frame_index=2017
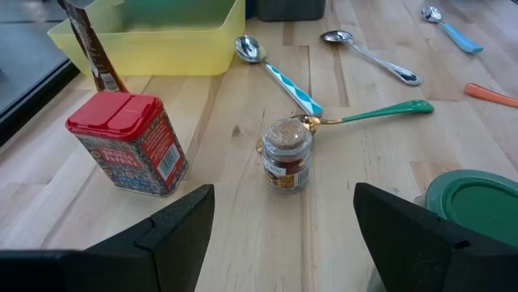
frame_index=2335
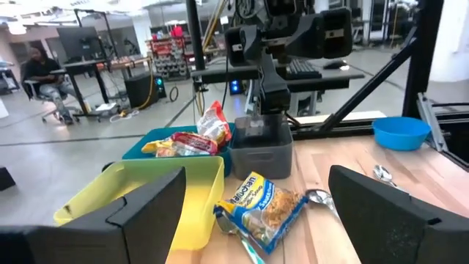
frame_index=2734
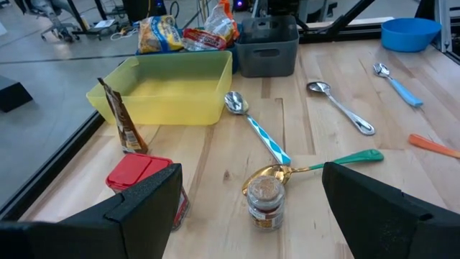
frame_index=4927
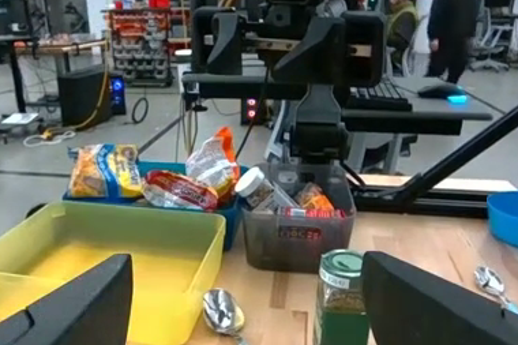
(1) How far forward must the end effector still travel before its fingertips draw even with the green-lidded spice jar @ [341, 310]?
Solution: 21.6 centimetres
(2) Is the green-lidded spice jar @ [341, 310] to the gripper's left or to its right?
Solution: right
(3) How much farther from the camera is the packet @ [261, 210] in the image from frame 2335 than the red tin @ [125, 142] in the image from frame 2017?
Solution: 18.0 centimetres
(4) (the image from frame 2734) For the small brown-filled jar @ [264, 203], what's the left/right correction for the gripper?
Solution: 2.2 centimetres right
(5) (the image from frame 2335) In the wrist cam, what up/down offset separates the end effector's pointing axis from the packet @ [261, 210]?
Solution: 18.0 centimetres down
